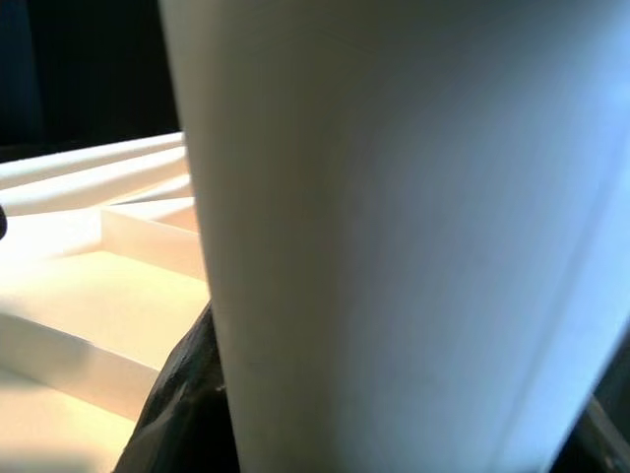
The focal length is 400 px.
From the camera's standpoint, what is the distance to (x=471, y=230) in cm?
4.8

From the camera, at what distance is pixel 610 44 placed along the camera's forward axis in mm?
41

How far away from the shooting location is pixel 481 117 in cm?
4.3

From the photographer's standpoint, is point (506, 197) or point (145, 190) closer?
point (506, 197)

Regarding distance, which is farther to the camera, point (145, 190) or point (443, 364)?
point (145, 190)

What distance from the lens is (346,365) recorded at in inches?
2.23

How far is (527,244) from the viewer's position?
0.049 m

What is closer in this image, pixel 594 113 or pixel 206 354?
pixel 594 113

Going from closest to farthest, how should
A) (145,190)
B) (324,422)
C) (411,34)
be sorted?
(411,34) < (324,422) < (145,190)

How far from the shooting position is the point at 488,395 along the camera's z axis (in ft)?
0.189

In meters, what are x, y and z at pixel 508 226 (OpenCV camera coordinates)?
(0.024, 0.000, 0.048)

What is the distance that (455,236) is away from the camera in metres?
0.048

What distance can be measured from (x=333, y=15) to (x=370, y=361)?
0.044 metres

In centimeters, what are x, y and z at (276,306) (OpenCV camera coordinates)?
(-0.5, 1.1, 5.6)

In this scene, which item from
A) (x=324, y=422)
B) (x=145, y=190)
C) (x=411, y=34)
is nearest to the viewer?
(x=411, y=34)

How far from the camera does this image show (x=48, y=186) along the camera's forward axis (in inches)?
13.68

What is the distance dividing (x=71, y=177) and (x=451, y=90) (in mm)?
409

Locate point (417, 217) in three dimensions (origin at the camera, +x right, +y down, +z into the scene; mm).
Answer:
(13, -1, 48)

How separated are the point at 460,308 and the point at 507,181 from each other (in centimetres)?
1.8

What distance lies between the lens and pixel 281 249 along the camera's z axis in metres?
0.053
